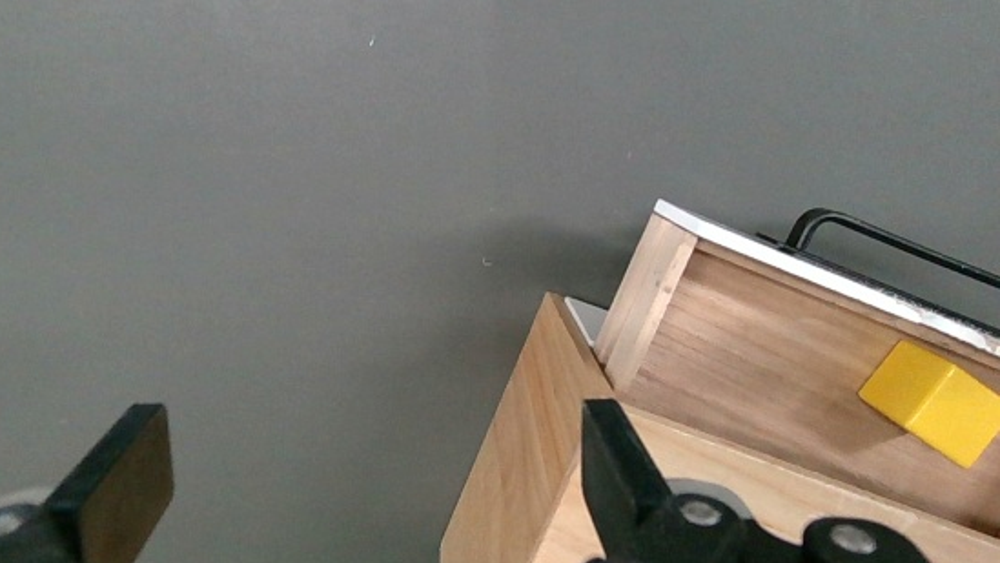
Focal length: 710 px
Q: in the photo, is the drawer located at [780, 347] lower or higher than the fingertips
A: The drawer located at [780, 347] is higher in the photo.
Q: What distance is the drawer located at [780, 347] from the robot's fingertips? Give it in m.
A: About 0.395 m from the drawer located at [780, 347].
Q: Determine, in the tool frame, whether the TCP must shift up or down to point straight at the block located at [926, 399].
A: It's down in the gripper's frame.
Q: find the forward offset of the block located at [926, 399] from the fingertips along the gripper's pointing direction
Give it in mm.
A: Estimated 259 mm.
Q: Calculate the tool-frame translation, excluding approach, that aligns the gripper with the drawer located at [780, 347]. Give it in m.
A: You'd move 0.248 m right and 0.075 m down.
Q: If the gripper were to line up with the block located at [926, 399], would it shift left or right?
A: I'm going with right.
